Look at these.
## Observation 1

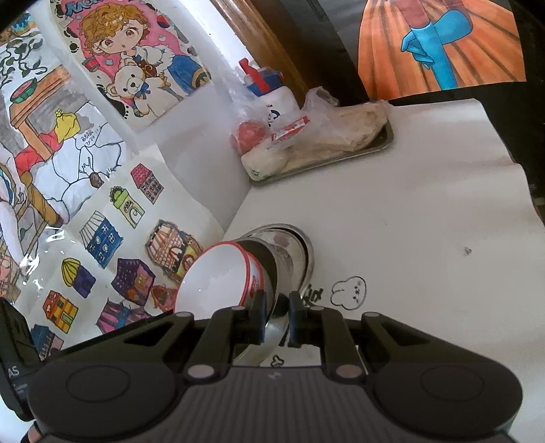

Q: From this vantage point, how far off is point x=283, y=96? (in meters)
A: Around 0.484 metres
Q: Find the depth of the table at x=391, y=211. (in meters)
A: Around 0.300 metres
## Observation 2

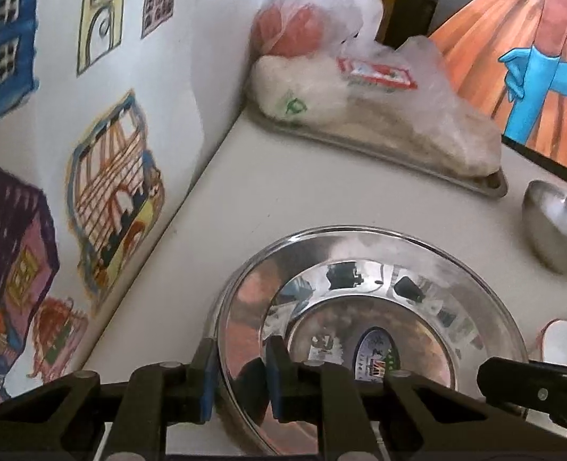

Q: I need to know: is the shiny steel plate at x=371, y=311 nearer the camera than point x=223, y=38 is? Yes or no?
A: Yes
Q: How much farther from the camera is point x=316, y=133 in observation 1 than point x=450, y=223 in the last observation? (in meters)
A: 0.062 metres
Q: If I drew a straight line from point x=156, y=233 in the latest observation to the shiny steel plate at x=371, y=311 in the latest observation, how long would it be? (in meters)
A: Around 0.144 metres
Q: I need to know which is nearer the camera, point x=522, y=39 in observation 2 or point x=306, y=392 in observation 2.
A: Point x=306, y=392 in observation 2
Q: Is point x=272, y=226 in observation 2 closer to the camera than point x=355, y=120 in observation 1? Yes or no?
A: Yes
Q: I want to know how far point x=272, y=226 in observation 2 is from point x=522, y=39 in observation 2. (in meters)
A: Around 0.706 metres
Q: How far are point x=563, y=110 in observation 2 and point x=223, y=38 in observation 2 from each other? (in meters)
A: Around 0.798 metres
